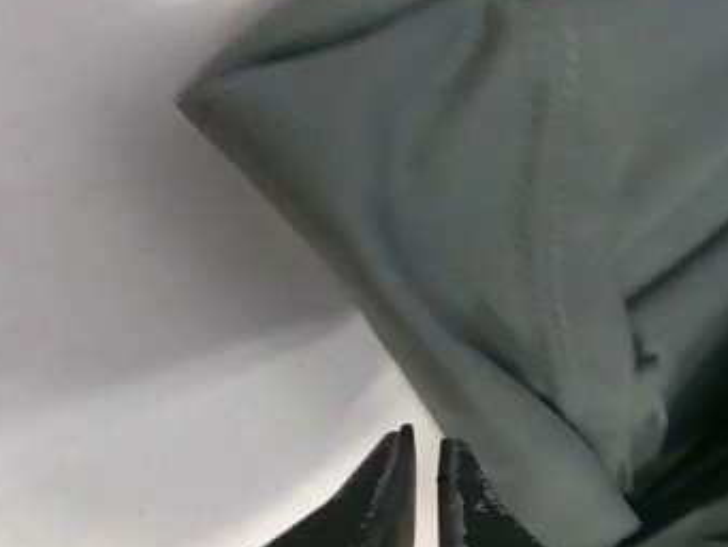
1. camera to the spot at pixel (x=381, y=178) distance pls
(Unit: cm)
about 14.2 cm
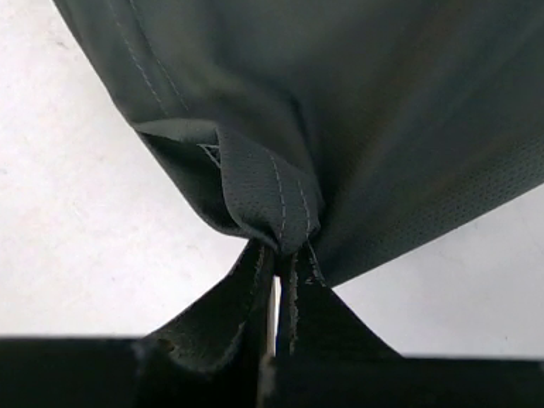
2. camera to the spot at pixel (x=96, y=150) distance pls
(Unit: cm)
about 21.6 cm
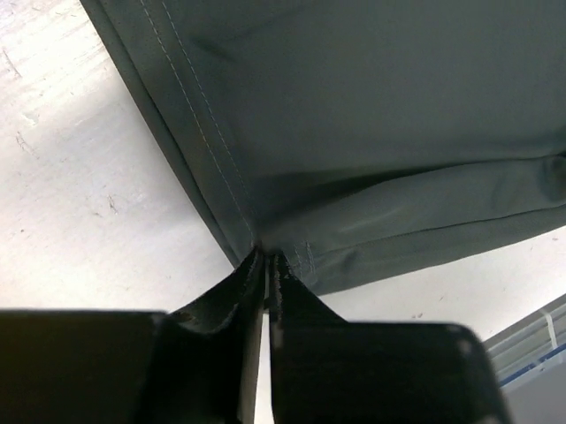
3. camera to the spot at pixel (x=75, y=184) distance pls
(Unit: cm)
about 14.2 cm
